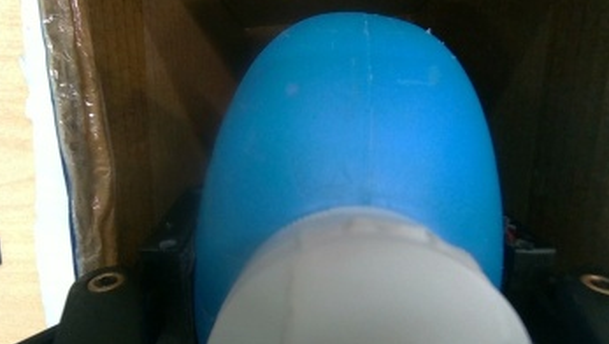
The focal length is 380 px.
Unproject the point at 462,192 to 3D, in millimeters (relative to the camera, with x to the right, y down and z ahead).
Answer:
(34, 4, 83)

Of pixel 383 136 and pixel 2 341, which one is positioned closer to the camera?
pixel 383 136

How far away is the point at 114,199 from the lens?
0.089 m

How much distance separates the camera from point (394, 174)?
0.261 feet

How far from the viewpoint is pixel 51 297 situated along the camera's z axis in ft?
0.862

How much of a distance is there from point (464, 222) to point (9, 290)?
318mm

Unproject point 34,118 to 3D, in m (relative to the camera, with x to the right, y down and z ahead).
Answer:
(-0.177, -0.035, 0.242)

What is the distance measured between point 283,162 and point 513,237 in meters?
0.059

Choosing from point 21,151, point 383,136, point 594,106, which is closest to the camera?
point 383,136

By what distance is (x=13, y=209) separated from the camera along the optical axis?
0.838 feet

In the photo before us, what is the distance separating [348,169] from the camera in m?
0.079

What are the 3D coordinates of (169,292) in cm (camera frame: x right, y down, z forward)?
(-3.1, 2.7, 8.5)

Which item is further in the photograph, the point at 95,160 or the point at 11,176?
the point at 11,176

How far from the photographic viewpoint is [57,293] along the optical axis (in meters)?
0.261

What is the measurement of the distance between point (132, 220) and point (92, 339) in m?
0.038

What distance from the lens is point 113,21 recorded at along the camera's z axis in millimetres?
98

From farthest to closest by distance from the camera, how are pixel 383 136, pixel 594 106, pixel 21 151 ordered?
pixel 21 151 > pixel 594 106 > pixel 383 136

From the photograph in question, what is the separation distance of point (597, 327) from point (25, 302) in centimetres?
33.0

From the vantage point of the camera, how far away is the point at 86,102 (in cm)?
8.7

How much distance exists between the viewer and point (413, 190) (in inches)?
3.14

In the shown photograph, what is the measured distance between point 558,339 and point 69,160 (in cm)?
10.7

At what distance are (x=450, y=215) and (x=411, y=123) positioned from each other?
21 mm

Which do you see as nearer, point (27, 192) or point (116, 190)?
point (116, 190)
